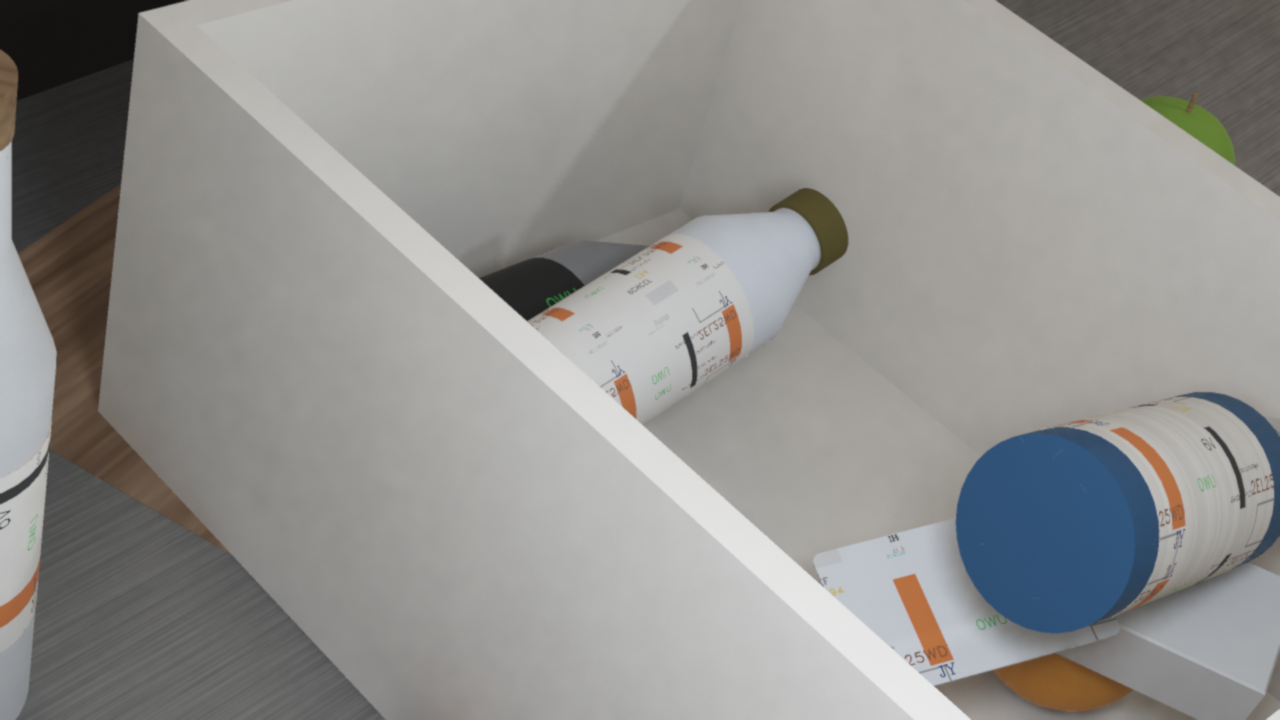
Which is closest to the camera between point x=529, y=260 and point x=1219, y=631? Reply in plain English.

Pretty sure it's point x=1219, y=631.

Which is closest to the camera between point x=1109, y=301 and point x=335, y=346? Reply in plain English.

Pretty sure it's point x=335, y=346.

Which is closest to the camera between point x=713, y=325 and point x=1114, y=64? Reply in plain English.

Pretty sure it's point x=713, y=325.

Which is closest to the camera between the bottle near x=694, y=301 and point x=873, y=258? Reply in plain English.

Pretty sure it's the bottle near x=694, y=301.

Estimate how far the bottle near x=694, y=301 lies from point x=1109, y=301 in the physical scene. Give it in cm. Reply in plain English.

Around 16.3 centimetres.

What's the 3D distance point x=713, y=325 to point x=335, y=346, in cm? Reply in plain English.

roughly 15.4 centimetres

